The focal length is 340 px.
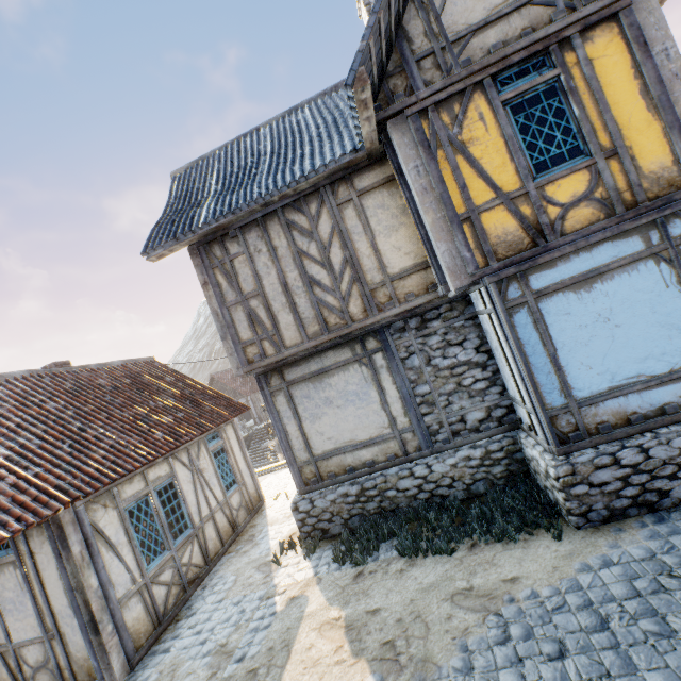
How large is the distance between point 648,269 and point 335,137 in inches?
236

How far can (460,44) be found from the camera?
17.5ft

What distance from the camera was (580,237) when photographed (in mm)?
5129

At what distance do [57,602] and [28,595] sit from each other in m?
0.60

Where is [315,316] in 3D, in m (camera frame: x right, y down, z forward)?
(-0.51, -0.48, 6.89)

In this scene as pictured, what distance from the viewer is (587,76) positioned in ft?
16.5

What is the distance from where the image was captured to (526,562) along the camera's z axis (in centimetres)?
482

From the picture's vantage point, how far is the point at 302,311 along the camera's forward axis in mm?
6934

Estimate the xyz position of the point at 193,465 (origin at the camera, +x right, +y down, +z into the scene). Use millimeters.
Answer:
(-3760, 3190, 8688)

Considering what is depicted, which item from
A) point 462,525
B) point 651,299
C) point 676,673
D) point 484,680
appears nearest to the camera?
point 676,673

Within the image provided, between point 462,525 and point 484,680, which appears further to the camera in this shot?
point 462,525

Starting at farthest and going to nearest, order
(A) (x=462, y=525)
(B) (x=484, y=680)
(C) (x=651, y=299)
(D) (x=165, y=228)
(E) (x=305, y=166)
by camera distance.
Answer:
(D) (x=165, y=228)
(E) (x=305, y=166)
(A) (x=462, y=525)
(C) (x=651, y=299)
(B) (x=484, y=680)

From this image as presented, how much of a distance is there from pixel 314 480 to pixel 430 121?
7260 mm

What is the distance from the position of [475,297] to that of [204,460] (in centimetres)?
789

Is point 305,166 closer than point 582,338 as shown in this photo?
No

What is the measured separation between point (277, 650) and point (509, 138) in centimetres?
840

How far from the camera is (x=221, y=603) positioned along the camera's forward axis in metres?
6.56

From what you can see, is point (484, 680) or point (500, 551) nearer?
point (484, 680)

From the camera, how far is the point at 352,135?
6863 mm

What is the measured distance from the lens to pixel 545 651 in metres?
3.59

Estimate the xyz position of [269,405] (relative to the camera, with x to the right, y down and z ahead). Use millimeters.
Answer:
(-1614, 1492, 7766)

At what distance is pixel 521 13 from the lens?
5.17 metres

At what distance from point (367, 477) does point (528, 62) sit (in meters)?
7.83
